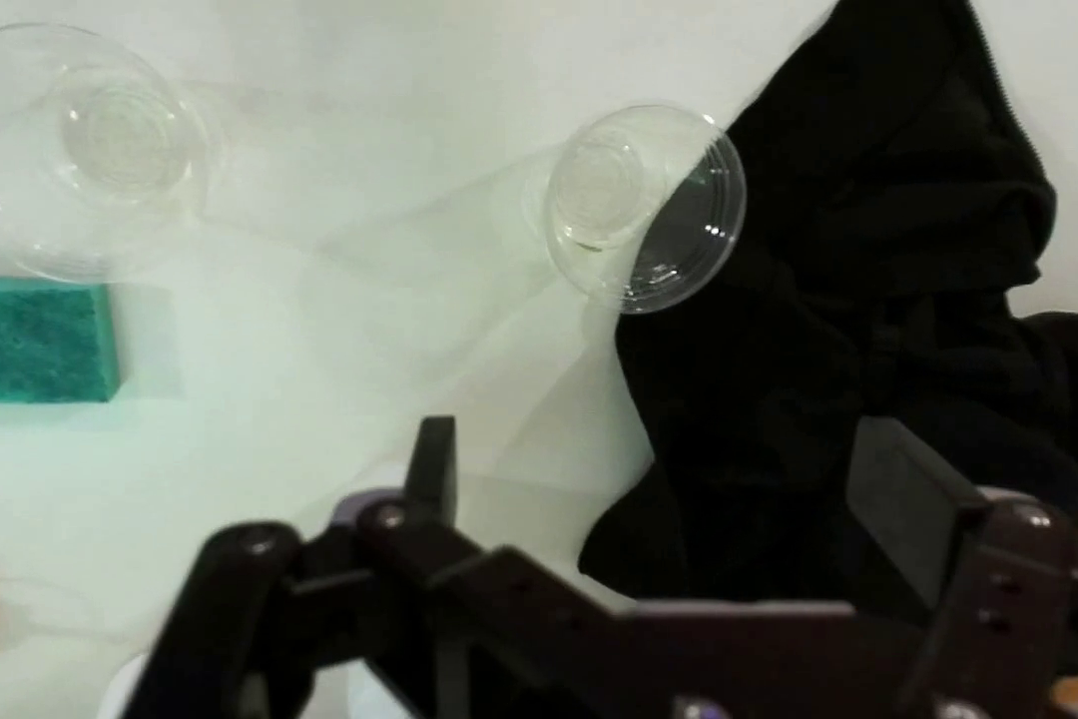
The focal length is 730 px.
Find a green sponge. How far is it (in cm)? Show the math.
Location: (15, 341)
Opposite edges: (8, 277), (8, 402)
Span in the image = 402 - 277 = 125 px
Real span: about 6.4 cm
Distance = focal length * real span / span in the image = 730 * 6.4 / 125 = 37.4 cm
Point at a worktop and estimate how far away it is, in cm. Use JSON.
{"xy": [268, 400], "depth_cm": 41.4}
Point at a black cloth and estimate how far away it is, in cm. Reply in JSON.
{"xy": [816, 349], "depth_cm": 40.3}
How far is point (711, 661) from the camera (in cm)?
8.2
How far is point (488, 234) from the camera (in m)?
0.400
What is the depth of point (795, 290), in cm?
40.3
